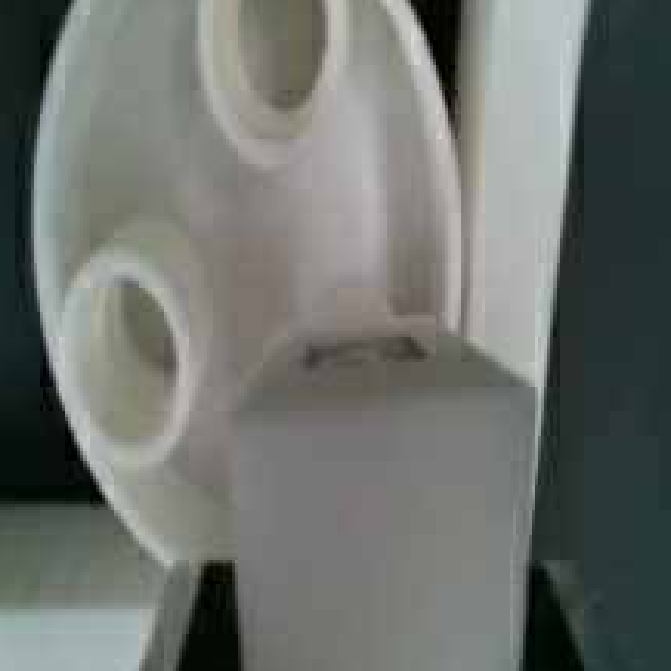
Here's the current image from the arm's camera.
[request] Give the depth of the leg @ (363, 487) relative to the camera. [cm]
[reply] 6.2 cm
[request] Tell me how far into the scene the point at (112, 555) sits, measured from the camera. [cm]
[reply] 14.5 cm
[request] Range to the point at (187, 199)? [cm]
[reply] 13.4 cm
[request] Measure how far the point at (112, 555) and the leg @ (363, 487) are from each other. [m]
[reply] 0.111 m
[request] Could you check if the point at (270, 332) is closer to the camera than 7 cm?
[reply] Nope
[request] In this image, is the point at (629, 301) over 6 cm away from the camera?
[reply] Yep
